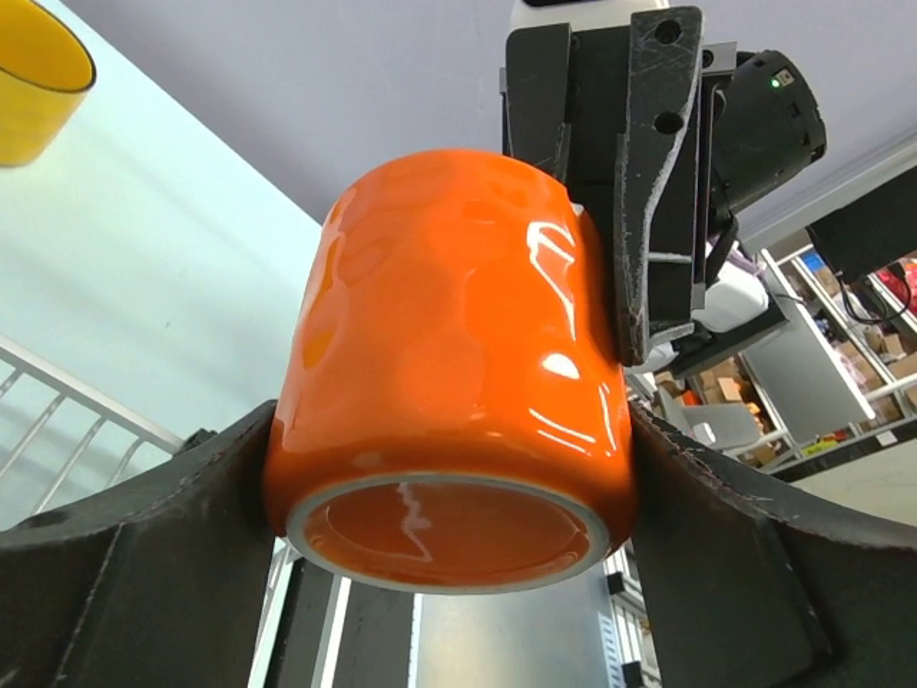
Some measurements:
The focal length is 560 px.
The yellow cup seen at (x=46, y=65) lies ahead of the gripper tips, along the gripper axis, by 0.328 m.
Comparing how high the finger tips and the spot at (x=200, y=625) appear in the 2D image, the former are higher.
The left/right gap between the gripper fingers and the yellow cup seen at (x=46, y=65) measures 0.294 m left.
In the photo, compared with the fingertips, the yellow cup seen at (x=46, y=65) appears higher.
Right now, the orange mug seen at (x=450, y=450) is 0.054 m from the gripper tips.
